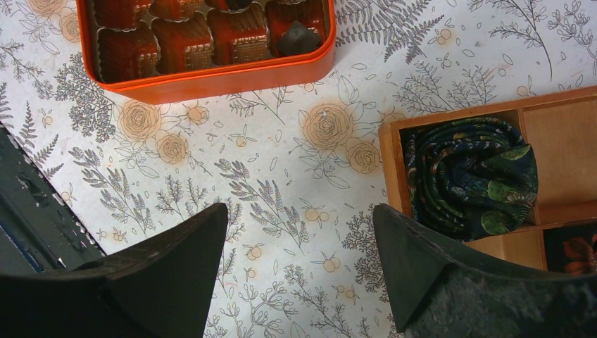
Input: To bring the dark green patterned roll at (471, 176) and the gripper together by moving only the gripper, which way should it go in the camera view: right or left?
Output: Right.
Input: Scanning the gripper left-to-right across the camera view, does it line up with the dark green patterned roll at (471, 176) after or before crossing where it is now?
Output: After.
